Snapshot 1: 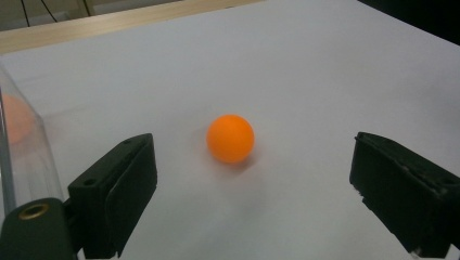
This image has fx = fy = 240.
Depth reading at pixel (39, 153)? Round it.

19 centimetres

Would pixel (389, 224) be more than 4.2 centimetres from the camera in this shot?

yes

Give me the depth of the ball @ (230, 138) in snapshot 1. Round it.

18 centimetres

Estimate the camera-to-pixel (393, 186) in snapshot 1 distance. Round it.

7 centimetres

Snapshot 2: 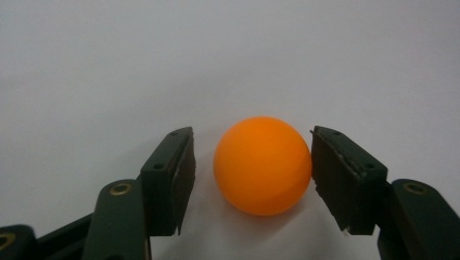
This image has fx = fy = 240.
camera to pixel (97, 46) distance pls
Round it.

16 centimetres

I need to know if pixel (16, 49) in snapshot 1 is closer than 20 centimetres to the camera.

no

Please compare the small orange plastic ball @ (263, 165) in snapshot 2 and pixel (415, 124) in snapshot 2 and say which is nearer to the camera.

the small orange plastic ball @ (263, 165) in snapshot 2

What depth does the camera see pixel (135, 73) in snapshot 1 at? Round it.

27 centimetres

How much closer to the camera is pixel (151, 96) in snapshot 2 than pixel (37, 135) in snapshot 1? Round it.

6 centimetres

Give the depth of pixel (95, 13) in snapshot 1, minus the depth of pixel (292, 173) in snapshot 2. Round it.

117 centimetres

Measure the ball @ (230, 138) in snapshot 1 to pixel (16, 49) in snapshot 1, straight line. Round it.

30 centimetres

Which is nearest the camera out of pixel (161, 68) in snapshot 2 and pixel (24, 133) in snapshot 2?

pixel (24, 133) in snapshot 2

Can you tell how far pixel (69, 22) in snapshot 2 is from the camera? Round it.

17 centimetres

